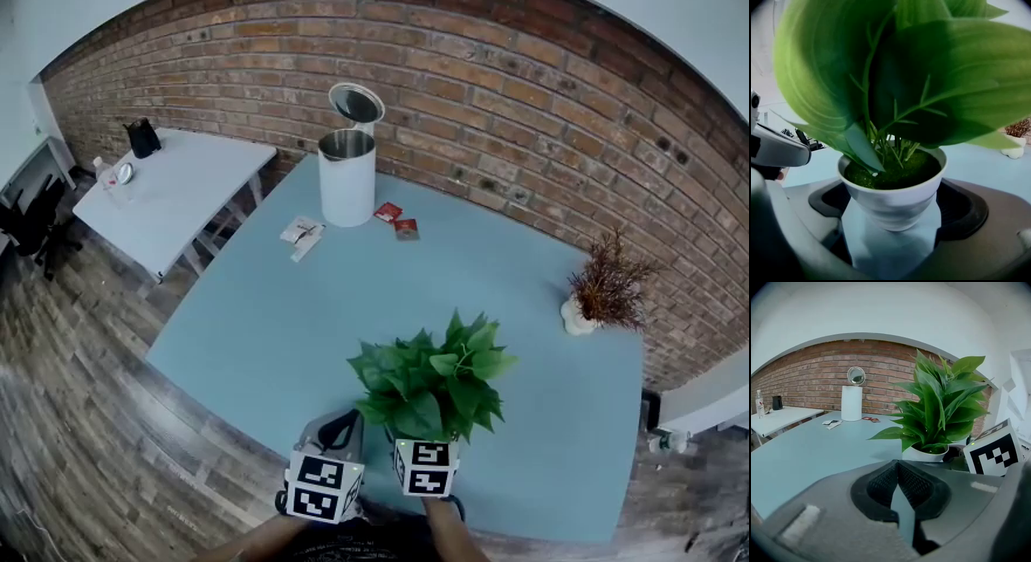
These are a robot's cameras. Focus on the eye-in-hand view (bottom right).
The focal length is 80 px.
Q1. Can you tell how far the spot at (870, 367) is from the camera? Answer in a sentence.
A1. Along the camera's viewing axis, the spot at (870, 367) is 61.9 cm out.

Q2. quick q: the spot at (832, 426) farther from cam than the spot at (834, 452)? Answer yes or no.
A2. yes

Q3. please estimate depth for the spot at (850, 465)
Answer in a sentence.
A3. The estimated depth of the spot at (850, 465) from the camera is 19.1 cm.

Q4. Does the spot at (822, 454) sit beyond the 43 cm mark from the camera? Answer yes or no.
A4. no

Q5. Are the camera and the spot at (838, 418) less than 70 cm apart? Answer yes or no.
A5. yes

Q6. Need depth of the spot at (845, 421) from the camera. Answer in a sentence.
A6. In this image, the depth of the spot at (845, 421) is roughly 48.8 cm.

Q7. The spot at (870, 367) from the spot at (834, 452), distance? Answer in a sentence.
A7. distance from the spot at (870, 367) to the spot at (834, 452) is roughly 68.7 cm

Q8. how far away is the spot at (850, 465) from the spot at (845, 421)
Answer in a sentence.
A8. The direct distance between the spot at (845, 421) and the spot at (850, 465) works out to 36.7 cm.

